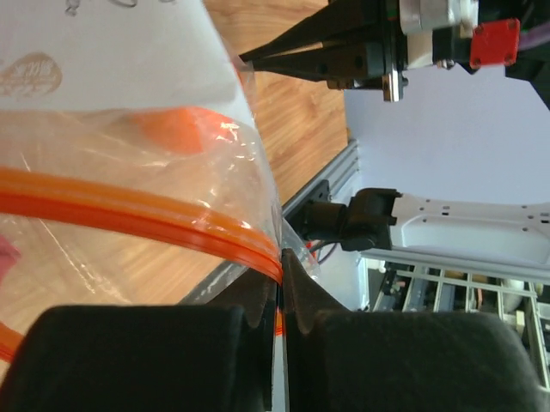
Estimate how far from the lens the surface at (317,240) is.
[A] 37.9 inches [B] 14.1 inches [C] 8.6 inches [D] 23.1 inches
D
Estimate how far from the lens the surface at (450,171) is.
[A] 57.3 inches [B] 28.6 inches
B
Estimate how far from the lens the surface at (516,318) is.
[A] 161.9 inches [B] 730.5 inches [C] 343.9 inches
A
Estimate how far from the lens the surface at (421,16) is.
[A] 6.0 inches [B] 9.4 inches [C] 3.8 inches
A
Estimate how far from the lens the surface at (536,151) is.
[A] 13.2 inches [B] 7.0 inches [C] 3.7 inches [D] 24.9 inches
D
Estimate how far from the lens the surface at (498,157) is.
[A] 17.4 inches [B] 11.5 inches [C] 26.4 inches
C
